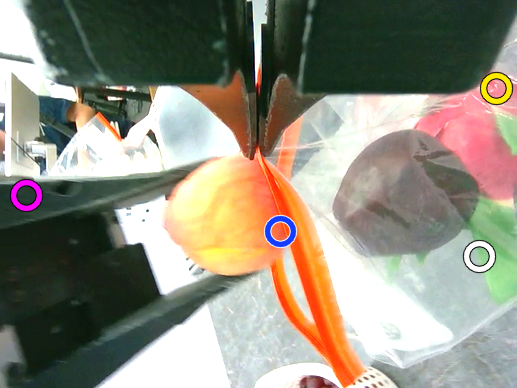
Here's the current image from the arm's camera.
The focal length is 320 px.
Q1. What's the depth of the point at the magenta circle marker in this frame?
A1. approx. 14.5 centimetres

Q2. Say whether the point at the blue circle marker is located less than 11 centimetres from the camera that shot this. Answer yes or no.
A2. no

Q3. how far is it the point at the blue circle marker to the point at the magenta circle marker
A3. approx. 12.0 centimetres

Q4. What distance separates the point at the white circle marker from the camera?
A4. approx. 28.9 centimetres

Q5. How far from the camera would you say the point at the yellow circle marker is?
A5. approx. 27.1 centimetres

